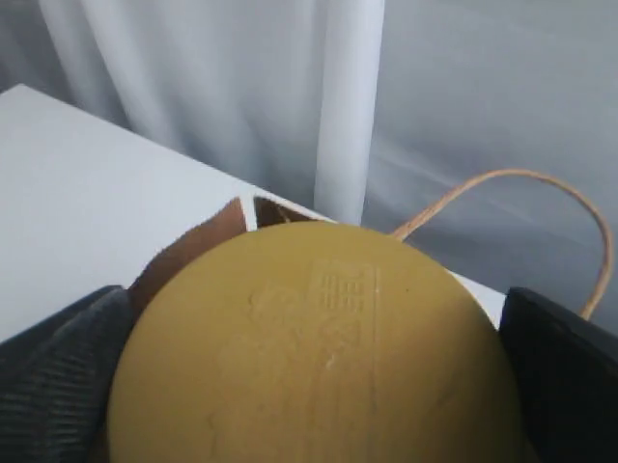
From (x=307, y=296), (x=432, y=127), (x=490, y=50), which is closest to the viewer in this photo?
(x=307, y=296)

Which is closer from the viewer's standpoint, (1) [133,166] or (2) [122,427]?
(2) [122,427]

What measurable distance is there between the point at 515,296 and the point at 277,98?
0.54m

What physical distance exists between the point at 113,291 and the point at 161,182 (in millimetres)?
560

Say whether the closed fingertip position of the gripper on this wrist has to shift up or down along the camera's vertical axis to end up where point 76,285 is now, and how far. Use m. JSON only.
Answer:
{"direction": "down", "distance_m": 0.046}

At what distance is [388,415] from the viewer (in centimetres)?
6.2

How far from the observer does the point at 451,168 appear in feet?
1.92

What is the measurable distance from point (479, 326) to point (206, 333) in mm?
51

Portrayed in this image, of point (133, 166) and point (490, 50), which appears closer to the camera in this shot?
point (490, 50)

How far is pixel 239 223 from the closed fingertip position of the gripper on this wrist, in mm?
108

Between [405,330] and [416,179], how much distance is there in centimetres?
56.0

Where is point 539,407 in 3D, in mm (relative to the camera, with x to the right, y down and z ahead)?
(41, 34, 84)

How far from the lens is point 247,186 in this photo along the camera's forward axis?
2.031ft

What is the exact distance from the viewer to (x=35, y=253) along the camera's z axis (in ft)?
1.81

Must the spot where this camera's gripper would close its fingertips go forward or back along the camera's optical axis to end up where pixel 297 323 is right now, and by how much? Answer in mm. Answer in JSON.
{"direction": "back", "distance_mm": 37}

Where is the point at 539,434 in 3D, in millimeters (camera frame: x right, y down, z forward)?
(40, 39, 84)

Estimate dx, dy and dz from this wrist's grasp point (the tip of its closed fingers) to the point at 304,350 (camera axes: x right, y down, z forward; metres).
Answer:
(-0.002, -0.010, -0.038)

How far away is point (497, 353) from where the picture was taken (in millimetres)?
91

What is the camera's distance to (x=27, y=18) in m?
0.77

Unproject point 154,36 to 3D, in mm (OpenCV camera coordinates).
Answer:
(-206, -237, 645)

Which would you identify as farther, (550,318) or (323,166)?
(323,166)

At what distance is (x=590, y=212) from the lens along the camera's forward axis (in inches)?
20.48

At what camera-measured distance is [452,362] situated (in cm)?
8.4

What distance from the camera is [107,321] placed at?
0.09 meters

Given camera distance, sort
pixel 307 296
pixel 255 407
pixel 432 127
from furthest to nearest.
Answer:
pixel 432 127 > pixel 307 296 > pixel 255 407

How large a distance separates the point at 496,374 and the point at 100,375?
0.07m

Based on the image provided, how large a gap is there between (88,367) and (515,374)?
79 millimetres
